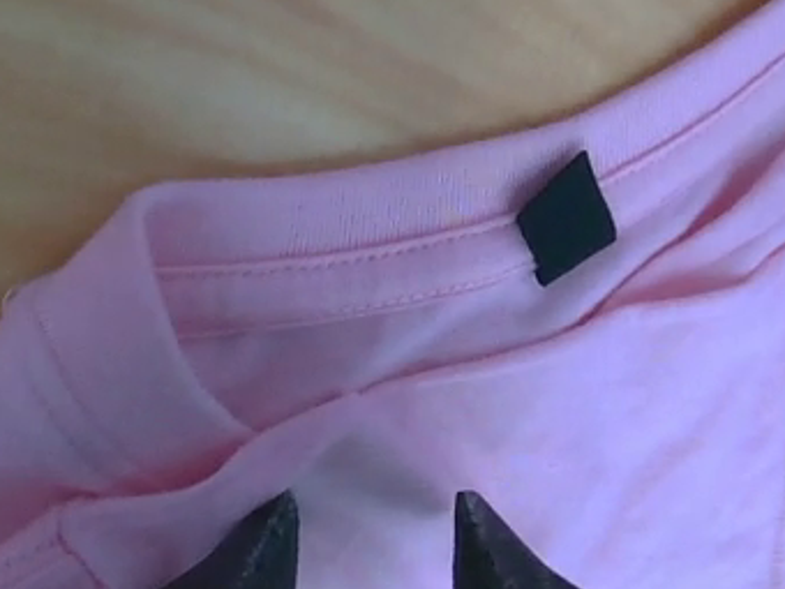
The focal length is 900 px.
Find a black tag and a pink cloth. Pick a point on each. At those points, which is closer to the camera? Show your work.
Black tag: pixel (564, 225), depth ≈ 14.5 cm
Pink cloth: pixel (714, 421), depth ≈ 18.3 cm
Depths: 14.5 < 18.3
Closer to the camera: black tag
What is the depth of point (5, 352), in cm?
11.4
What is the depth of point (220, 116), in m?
0.119
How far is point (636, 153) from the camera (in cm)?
14.9
